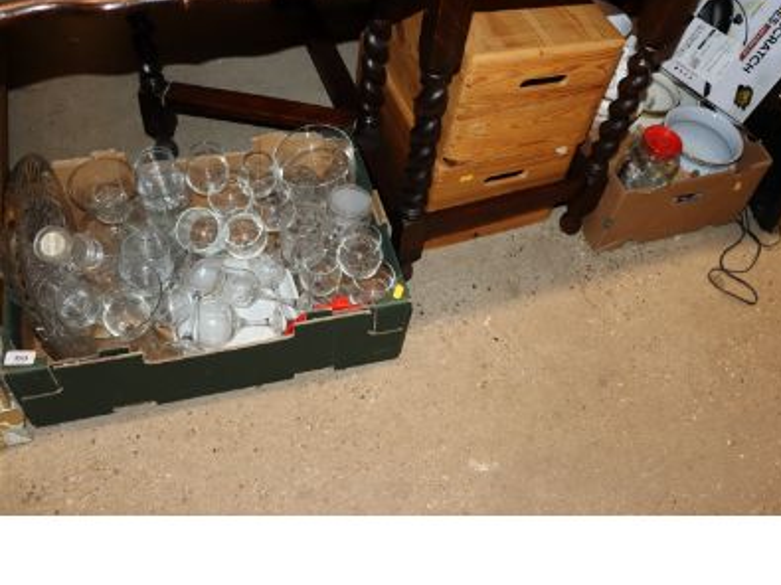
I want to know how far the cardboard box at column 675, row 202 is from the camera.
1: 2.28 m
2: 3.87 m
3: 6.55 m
1
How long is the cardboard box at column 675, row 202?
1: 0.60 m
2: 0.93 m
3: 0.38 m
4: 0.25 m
3
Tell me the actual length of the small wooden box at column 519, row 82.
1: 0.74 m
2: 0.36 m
2
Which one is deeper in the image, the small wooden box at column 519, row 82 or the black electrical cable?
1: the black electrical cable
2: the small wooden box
1
